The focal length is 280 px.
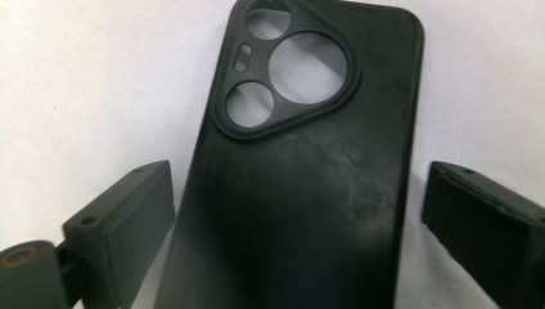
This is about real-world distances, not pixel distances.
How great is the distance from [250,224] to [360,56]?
7.3cm

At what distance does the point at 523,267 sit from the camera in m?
0.06

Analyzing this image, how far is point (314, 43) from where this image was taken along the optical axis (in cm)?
11.6

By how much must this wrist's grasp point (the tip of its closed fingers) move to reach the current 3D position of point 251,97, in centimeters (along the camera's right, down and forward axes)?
(-1.7, -3.0, 0.1)

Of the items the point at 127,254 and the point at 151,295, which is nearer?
the point at 127,254

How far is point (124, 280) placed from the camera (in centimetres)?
6.4

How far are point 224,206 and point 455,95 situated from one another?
3.81 inches

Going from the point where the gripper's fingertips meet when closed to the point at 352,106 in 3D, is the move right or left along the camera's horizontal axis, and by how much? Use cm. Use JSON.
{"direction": "right", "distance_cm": 2.0}

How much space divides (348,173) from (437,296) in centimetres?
5.5

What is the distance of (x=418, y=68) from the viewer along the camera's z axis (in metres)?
0.10

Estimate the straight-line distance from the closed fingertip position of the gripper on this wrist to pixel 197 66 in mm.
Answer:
60

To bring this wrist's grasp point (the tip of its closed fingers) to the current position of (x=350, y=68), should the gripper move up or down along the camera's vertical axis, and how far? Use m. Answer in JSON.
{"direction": "up", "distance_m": 0.038}

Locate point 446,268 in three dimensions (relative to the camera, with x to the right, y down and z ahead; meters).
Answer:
(0.061, 0.040, 0.097)

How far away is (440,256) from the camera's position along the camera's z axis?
9.8 centimetres

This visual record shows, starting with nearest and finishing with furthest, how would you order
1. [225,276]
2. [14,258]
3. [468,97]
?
[14,258], [225,276], [468,97]

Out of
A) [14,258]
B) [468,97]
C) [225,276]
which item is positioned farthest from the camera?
[468,97]

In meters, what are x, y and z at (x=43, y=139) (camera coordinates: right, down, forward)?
(-0.097, -0.006, 0.117)

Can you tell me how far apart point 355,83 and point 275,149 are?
0.125ft

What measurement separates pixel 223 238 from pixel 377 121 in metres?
0.07

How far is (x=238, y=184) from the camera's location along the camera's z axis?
0.09 metres

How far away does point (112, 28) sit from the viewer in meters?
0.12

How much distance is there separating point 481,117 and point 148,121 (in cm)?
13.1

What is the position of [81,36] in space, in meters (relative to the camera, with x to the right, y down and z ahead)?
(-0.086, -0.053, 0.125)

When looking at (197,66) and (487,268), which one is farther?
(197,66)

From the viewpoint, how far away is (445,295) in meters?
0.10

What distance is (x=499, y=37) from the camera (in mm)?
111

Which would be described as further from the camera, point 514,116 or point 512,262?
point 514,116
